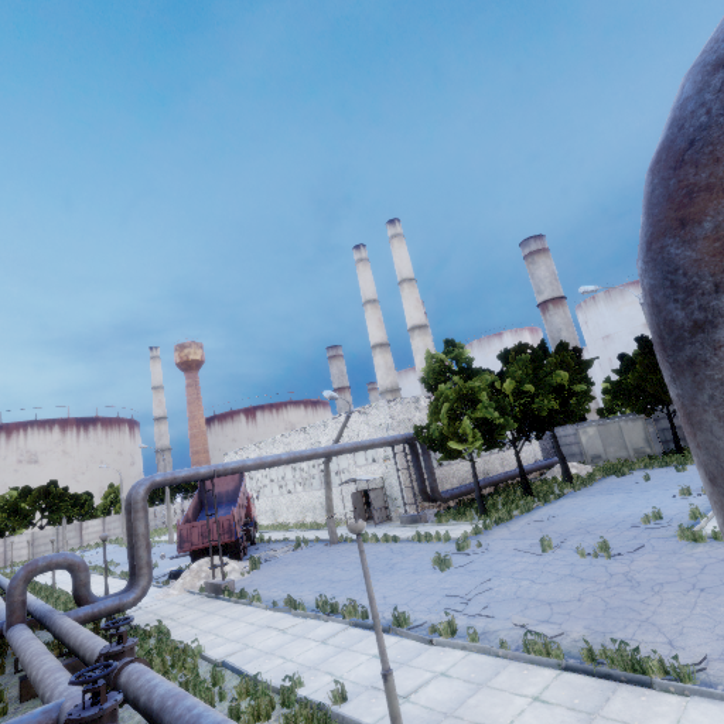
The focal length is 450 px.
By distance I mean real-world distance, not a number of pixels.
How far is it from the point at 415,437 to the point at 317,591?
13362 mm

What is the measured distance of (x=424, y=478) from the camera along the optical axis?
29673 millimetres

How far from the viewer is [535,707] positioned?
289 inches

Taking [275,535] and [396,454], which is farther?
[275,535]

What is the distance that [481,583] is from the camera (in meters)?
13.9

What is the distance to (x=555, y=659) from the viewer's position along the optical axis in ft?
27.5

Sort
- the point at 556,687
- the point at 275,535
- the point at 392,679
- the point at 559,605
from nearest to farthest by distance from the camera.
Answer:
the point at 392,679
the point at 556,687
the point at 559,605
the point at 275,535

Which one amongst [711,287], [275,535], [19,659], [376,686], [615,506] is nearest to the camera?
[711,287]

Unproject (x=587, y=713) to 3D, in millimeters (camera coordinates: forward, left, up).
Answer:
(6941, -3368, -5237)

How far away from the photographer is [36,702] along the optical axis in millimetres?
11844

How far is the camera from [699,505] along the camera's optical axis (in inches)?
712

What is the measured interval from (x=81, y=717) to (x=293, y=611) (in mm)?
8634

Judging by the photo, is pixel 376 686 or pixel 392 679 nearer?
pixel 392 679

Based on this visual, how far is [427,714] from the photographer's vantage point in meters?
7.75

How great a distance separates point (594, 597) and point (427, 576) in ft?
20.0

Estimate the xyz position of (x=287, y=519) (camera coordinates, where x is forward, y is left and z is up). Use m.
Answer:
(40.29, 6.52, -13.82)

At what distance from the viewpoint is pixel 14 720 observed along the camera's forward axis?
25.2 ft

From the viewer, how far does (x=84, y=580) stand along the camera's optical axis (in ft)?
55.1

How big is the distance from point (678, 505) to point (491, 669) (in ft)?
47.8

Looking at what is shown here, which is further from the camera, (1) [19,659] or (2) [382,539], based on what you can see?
(2) [382,539]

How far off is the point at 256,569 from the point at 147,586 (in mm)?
7040

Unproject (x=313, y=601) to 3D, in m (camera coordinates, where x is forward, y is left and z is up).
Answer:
(15.74, 1.66, -8.17)

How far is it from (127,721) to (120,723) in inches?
5.9
